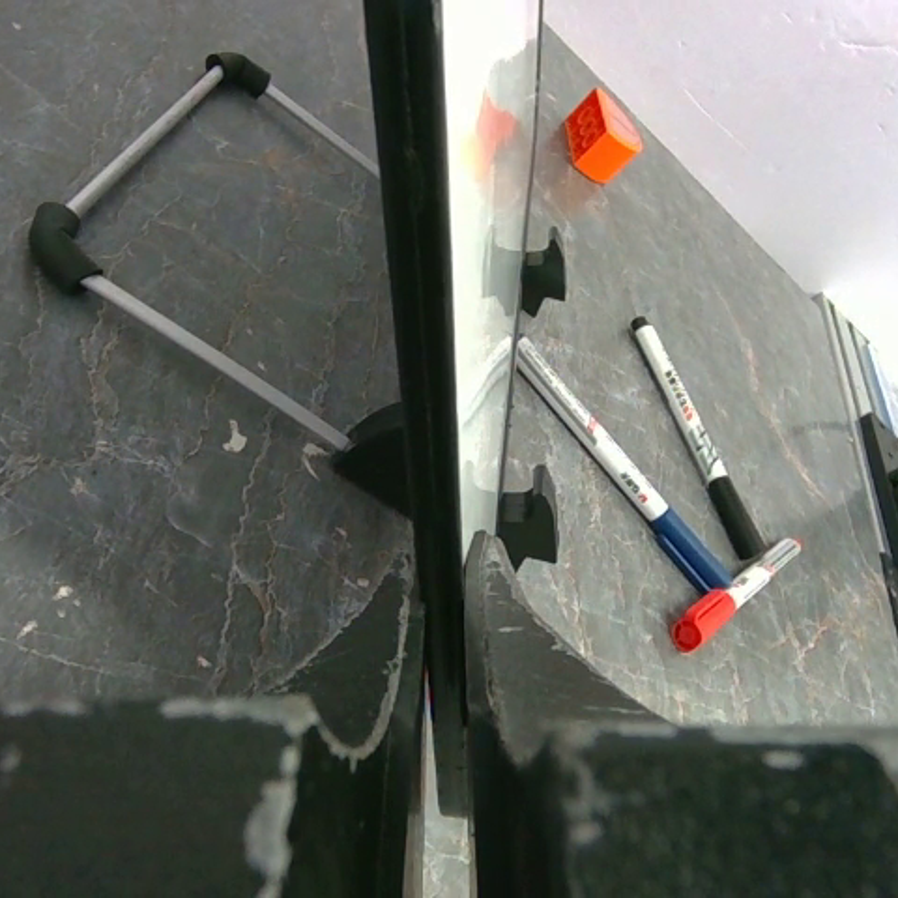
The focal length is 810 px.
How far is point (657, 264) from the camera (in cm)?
52.5
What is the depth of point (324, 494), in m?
0.231
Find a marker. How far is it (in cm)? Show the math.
Location: (734, 515)
Edges: (633, 319), (755, 555)
Span in pixels = sqrt((755 - 633)**2 + (555 - 319)**2) = 266 px
Real span ~ 13.7 cm
Depth = focal length * real span / span in pixels = 810 * 13.7 / 266 = 41.7 cm
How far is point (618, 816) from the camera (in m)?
0.032
